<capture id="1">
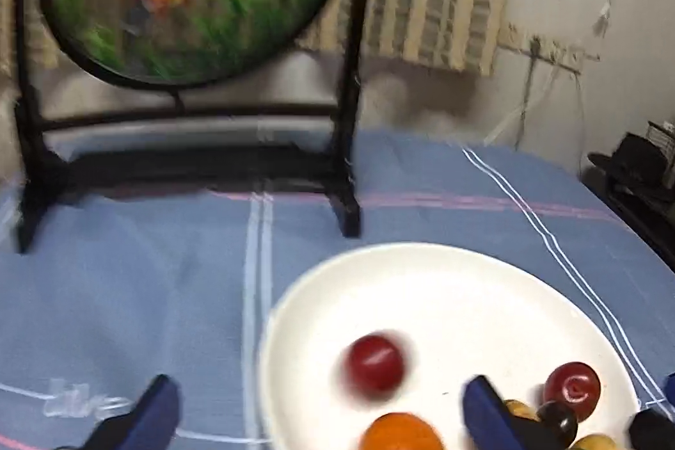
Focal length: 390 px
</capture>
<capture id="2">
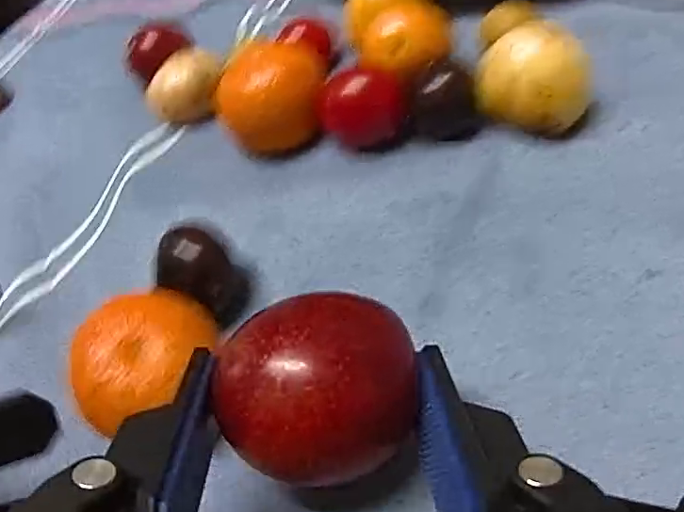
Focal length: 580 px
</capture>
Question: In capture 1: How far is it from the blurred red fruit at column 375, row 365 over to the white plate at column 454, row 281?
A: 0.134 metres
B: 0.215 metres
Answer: A

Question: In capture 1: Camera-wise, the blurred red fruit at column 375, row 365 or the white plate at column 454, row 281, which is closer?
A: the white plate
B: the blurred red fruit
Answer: B

